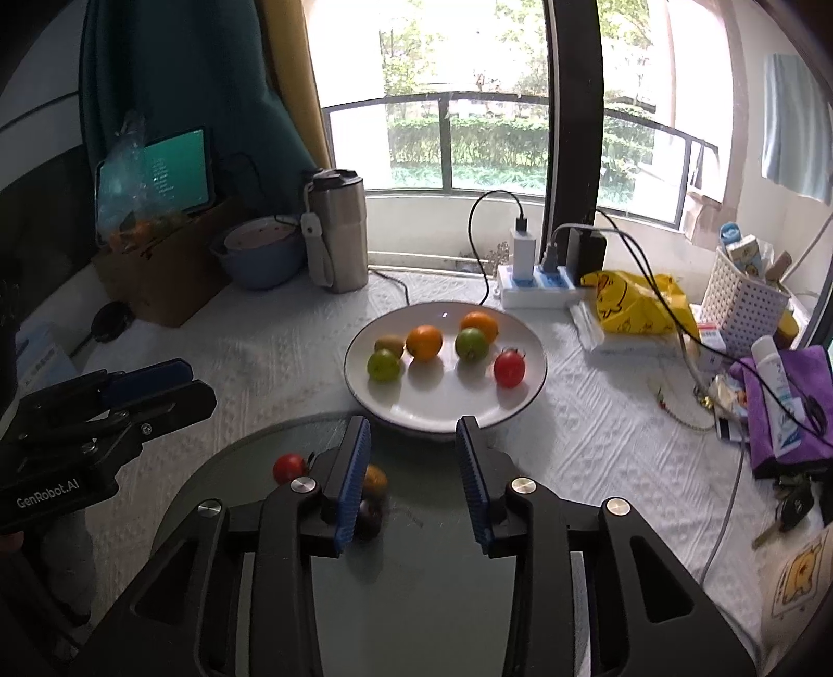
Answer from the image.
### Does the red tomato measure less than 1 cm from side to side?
No.

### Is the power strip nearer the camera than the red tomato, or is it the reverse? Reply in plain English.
Looks like the red tomato.

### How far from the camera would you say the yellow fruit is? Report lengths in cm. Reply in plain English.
It's about 19.6 cm away.

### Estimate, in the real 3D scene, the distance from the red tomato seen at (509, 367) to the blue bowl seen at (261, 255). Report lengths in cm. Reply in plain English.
Just about 35.3 cm.

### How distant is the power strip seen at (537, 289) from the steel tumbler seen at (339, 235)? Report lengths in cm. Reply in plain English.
25.4 cm or so.

